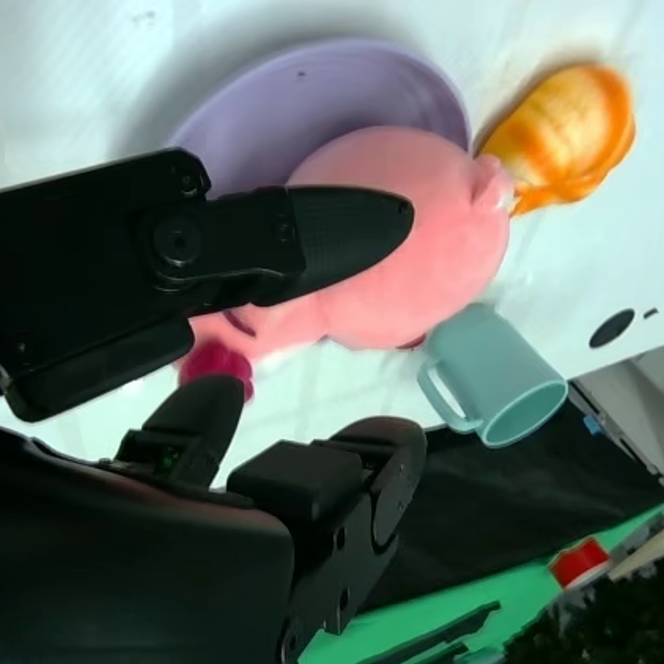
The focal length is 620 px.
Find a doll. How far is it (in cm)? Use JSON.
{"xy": [409, 268], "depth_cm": 26.8}
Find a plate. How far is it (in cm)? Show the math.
Position in the image: (323, 95)
Opposite edges: (169, 137), (452, 84)
Span in the image = sqrt((452 - 169)^2 + (137 - 84)^2) = 288 px
Physical span ≈ 13.9 cm
Distance = focal length * physical span / span in the image = 620 * 13.9 / 288 = 29.9 cm
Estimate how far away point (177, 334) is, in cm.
9.4
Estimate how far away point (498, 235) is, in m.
0.280
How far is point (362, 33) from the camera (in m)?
0.286
